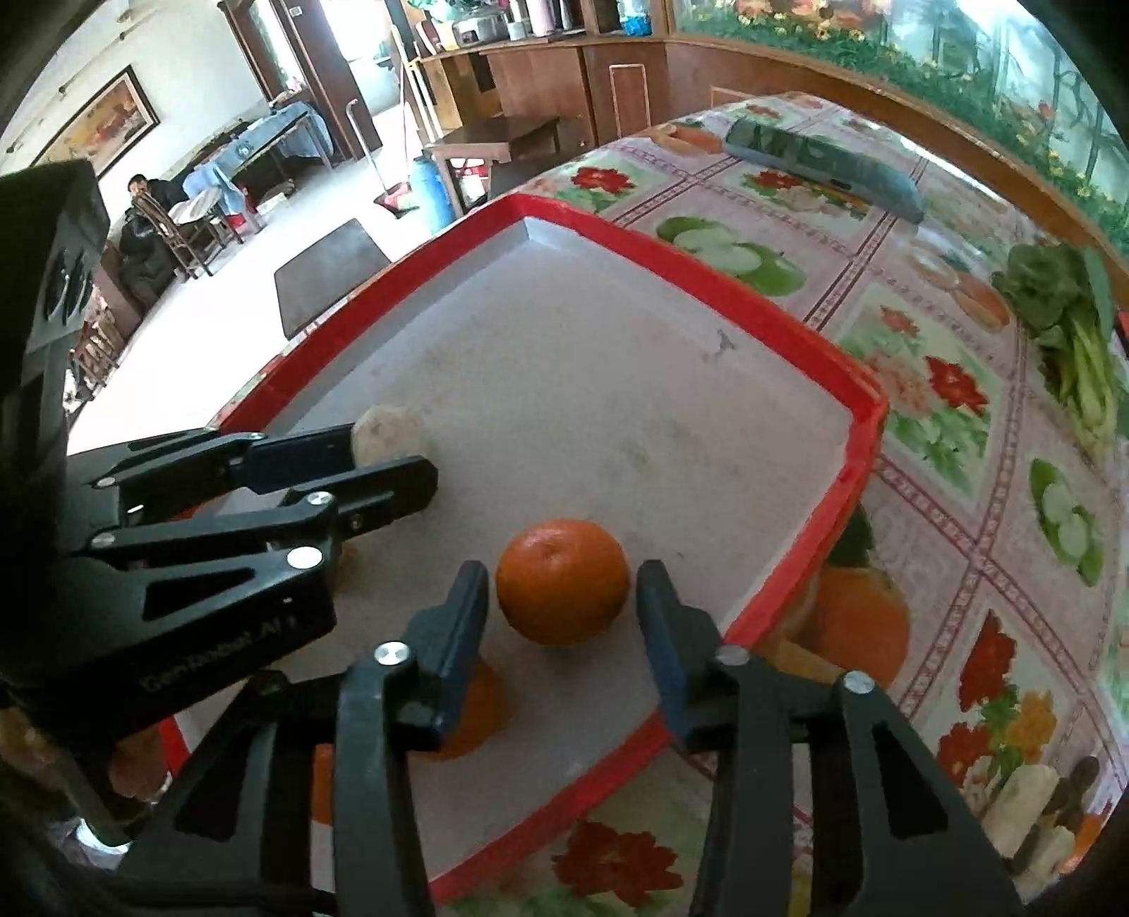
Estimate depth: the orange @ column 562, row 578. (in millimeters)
It's about 100 mm away.
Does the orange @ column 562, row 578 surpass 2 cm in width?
yes
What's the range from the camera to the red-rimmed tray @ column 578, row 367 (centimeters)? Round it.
About 17 cm from the camera.
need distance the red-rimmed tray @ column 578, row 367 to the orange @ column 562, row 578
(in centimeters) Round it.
9 cm
